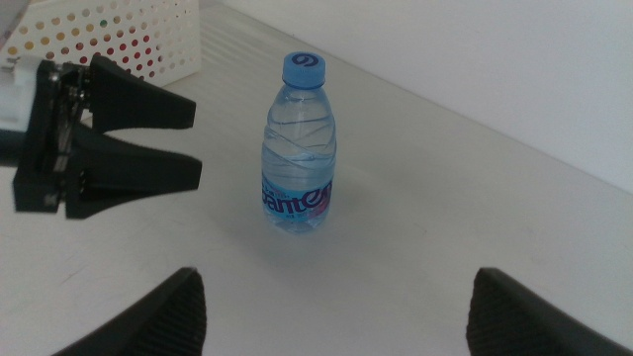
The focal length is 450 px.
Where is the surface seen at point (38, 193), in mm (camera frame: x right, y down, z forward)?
(-136, 8, 220)

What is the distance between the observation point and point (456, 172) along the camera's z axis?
49.9cm

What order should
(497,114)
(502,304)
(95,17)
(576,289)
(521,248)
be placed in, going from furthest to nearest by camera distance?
(497,114) > (95,17) > (521,248) > (576,289) > (502,304)

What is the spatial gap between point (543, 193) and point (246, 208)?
0.314 meters

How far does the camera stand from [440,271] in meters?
0.395

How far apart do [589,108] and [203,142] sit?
41.6 centimetres

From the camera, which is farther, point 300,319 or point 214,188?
point 214,188

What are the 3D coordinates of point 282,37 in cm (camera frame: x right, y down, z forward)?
(-5.5, -22.6, 72.1)

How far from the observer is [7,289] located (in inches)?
13.98

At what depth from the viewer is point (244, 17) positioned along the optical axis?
768 mm

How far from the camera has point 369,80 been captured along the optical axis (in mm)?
638

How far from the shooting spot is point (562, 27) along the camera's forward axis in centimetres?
44.5

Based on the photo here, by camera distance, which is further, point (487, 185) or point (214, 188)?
point (487, 185)

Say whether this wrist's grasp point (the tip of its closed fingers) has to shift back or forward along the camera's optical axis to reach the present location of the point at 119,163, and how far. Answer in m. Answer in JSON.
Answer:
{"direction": "forward", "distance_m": 0.121}

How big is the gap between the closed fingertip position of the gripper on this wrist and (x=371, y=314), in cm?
25.5

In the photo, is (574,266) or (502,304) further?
(574,266)

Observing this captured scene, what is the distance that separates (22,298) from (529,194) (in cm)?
48.1

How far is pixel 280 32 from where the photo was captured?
0.732 meters

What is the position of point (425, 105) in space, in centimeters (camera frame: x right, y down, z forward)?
(14.6, -9.7, 59.9)

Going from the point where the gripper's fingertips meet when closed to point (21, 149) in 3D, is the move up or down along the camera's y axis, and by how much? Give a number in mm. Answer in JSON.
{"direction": "up", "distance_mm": 47}

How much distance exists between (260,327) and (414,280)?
0.137 meters

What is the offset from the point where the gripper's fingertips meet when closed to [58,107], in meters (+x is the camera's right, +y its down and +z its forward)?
(-0.149, -0.071, 0.131)

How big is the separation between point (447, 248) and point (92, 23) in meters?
0.422

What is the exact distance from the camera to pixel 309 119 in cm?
33.7

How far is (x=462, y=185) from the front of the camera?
48.4 centimetres

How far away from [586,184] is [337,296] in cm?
32.0

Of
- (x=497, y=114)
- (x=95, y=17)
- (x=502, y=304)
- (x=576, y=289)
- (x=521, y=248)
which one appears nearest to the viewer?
(x=502, y=304)
